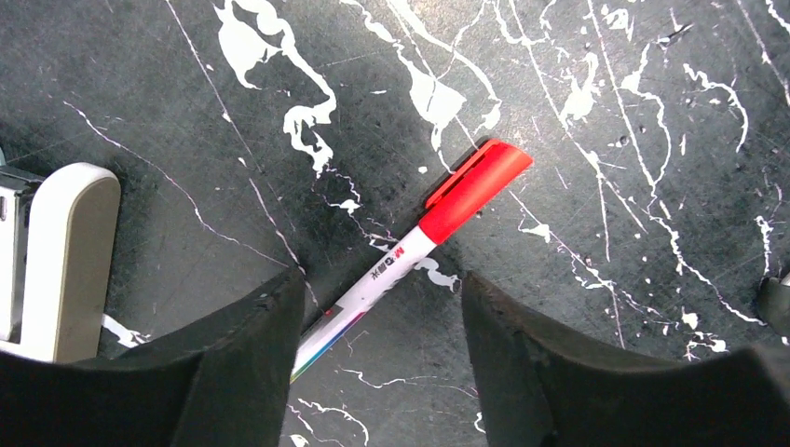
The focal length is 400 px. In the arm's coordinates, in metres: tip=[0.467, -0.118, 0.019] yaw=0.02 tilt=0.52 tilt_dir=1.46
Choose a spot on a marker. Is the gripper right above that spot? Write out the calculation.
Marker: at (415, 249)
Where the gripper would land: (381, 275)
Error right in the image ~ 0.011 m
Error up in the image ~ 0.014 m
Image right, in the arm's axes = (cos(yaw), sin(yaw)) = (cos(0.02), sin(0.02)) = (1.000, 0.020)
Image up, in the arm's axes = (-sin(yaw), cos(yaw)) = (-0.020, 1.000)
Move = error right * image right + error up * image up = 0.011 * (1.000, 0.020) + 0.014 * (-0.020, 1.000) = (0.011, 0.014) m
New position = tip + move = (0.467, -0.118) + (0.011, 0.014) = (0.478, -0.104) m
Length of the move = sqrt(0.011**2 + 0.014**2) = 0.018 m
Lined up (within 0.02 m)? 0.018 < 0.02, so yes
